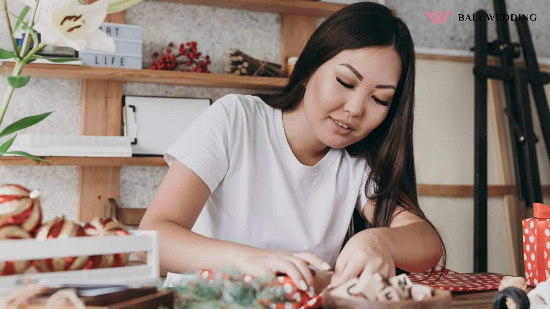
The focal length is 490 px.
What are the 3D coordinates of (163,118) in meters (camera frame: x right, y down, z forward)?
(-0.51, -0.16, 2.23)

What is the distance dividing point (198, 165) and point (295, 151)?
34 cm

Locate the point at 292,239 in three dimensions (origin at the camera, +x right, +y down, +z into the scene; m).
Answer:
(0.04, 0.21, 1.19)

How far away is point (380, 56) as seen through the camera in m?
1.05

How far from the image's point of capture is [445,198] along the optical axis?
8.73 feet

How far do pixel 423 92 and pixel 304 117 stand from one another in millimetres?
1592

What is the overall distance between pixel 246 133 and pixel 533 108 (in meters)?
2.22

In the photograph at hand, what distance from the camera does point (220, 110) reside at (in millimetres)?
1171

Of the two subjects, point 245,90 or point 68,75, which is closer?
point 68,75

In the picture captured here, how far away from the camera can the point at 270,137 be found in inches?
49.5

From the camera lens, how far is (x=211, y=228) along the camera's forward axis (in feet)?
3.94

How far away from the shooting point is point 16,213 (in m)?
0.44

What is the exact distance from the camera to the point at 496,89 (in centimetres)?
273

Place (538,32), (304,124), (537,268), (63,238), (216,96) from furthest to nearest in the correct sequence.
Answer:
1. (538,32)
2. (216,96)
3. (304,124)
4. (537,268)
5. (63,238)

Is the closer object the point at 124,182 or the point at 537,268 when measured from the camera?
the point at 537,268

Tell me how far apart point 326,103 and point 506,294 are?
24.5 inches

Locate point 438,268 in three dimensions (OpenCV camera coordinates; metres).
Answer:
(0.40, 0.28, 1.20)

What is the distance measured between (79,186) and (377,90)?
5.21 ft

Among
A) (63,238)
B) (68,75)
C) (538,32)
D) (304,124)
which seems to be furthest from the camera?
(538,32)

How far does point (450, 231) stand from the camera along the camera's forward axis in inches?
104

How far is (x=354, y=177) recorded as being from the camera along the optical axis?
1325 mm

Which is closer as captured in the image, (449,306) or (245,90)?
(449,306)

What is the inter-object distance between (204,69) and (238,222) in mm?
1179
